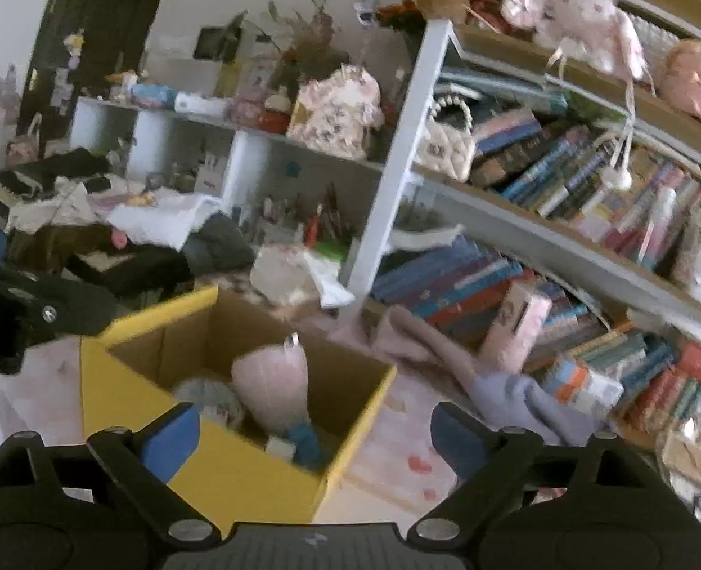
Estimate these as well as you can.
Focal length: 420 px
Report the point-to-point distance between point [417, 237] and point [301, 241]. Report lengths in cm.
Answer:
33.2
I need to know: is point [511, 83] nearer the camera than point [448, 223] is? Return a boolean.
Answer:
True
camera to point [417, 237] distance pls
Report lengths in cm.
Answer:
79.1
